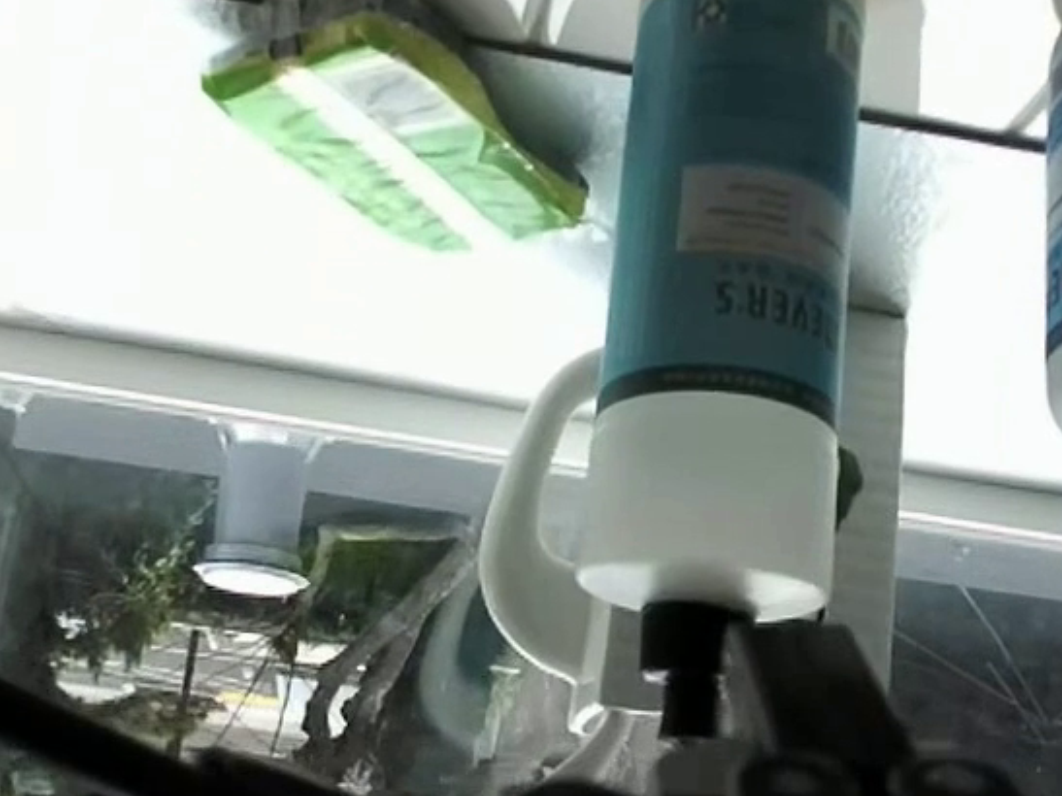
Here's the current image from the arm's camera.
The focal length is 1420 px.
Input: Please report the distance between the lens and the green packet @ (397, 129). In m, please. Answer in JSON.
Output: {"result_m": 0.431}
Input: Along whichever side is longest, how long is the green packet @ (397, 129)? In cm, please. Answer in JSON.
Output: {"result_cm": 12.2}
